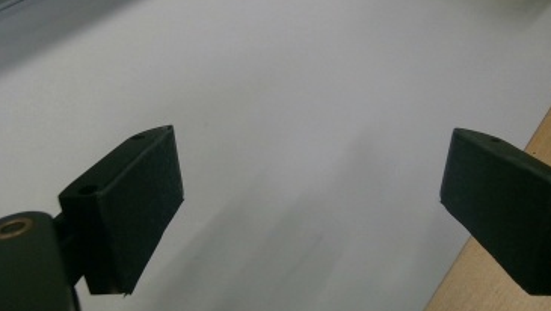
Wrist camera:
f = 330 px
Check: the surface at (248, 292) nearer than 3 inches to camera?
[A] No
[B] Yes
A
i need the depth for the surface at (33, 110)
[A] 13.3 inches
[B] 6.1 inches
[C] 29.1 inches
B
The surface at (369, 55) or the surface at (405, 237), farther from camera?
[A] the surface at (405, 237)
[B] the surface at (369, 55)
B
